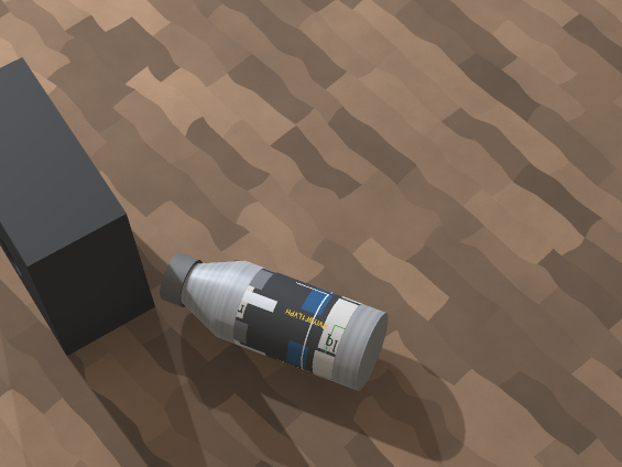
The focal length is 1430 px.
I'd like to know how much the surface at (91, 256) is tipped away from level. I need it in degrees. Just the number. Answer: 90
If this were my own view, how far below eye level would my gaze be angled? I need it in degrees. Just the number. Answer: 59
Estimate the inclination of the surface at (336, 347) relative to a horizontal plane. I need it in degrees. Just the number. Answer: 36
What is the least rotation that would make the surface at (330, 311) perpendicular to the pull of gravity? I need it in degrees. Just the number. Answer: 10
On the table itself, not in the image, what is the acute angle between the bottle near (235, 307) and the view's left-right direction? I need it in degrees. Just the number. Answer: 24
